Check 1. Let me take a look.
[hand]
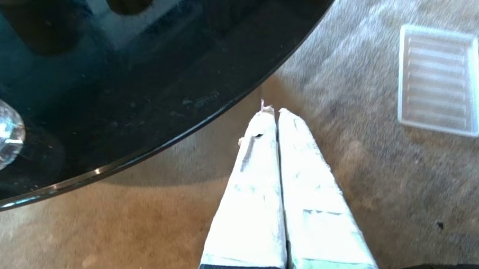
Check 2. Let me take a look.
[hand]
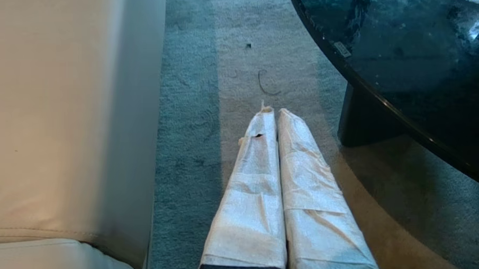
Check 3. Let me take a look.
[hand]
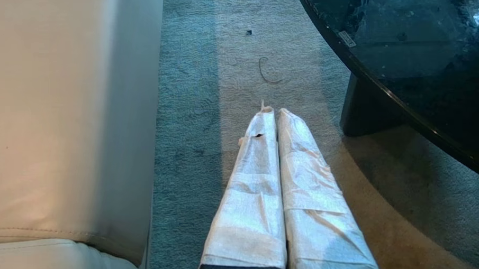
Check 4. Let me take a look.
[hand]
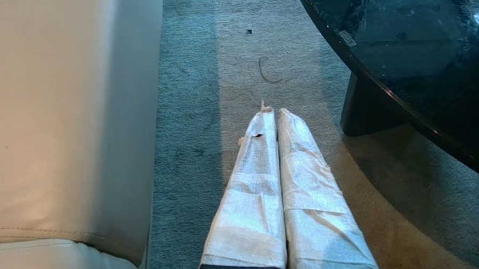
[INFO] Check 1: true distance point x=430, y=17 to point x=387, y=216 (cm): 52.5
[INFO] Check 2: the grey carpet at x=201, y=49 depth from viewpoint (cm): 102.5
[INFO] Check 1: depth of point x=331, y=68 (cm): 80.9
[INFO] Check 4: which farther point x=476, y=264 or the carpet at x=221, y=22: carpet at x=221, y=22
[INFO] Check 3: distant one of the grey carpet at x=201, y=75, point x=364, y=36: grey carpet at x=201, y=75
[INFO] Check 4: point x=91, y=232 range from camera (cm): 33.8
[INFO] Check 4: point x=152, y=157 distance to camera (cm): 56.4
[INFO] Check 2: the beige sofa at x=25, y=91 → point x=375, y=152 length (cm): 73.4
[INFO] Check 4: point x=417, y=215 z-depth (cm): 73.2
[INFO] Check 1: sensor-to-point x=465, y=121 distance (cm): 75.4
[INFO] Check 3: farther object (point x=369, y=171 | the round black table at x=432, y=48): point x=369, y=171
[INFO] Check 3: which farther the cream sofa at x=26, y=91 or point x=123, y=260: point x=123, y=260
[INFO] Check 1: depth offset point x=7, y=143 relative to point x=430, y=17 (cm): -59.3
